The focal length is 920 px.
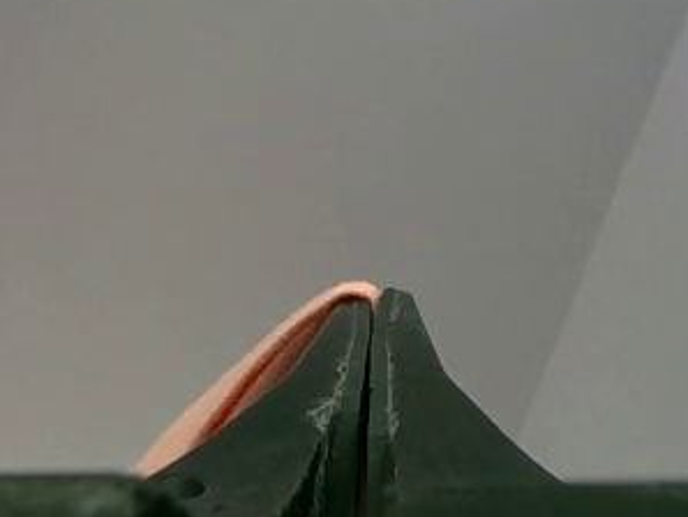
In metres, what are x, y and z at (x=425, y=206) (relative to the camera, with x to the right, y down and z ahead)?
(0.064, -0.041, 0.706)

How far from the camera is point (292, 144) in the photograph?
653mm

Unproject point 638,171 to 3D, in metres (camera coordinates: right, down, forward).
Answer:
(0.243, -0.071, 0.733)

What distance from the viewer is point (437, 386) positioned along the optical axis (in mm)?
104

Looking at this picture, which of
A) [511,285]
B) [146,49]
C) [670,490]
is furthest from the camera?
[511,285]

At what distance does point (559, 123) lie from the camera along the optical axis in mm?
689

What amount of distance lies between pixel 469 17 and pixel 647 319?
283mm

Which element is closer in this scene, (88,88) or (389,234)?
(88,88)

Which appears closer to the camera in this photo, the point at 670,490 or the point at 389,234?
the point at 670,490

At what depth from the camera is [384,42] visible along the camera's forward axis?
62.3 centimetres

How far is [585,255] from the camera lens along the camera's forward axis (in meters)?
0.767

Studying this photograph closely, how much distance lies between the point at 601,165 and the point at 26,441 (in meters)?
0.508

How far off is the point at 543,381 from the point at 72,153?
1.530 feet

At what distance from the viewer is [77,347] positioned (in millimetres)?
713

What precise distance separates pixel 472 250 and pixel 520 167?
8.1 centimetres

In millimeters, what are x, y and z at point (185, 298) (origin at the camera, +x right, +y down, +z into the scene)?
(-119, 30, 709)

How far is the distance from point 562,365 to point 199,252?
35.5 cm

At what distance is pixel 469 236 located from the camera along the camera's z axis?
73.0cm

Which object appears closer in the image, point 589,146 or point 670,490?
point 670,490

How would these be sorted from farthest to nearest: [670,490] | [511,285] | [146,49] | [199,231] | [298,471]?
[511,285] → [199,231] → [146,49] → [298,471] → [670,490]

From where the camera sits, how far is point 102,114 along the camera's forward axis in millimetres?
614

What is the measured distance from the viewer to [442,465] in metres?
0.082

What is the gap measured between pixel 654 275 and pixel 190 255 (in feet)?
1.184
